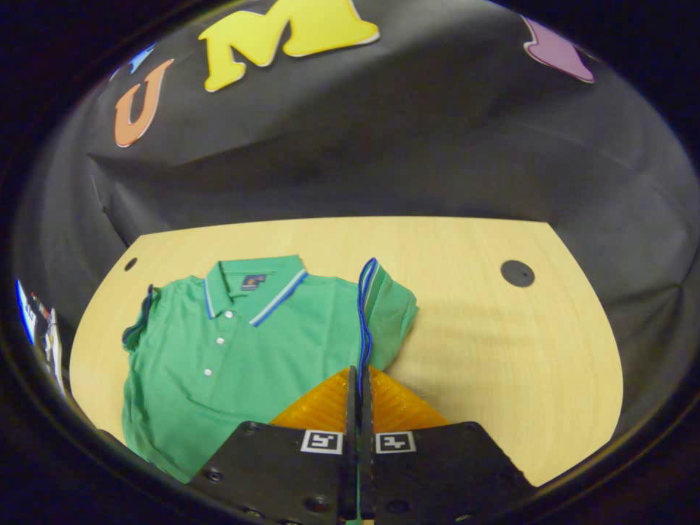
Input: Pixel column 349, row 274 or the shirt at column 235, row 329, farther from camera?
Output: pixel column 349, row 274
Input: Tell me how far into the scene pixel column 336, row 216 sits, measured from the camera. Report lengths in cm. Just the number.
Output: 47.2
Input: farther from camera: pixel column 223, row 239 than pixel column 537, row 362?
Output: yes
Input: Measure the straight-line distance from pixel column 240, row 254 to the shirt at column 235, row 329. Report lengths in cm. Just the number.
Output: 17.1
Input: How far away from the viewer does pixel column 554, row 289 sit? Report lengths in cm. Just the number.
Output: 23.2
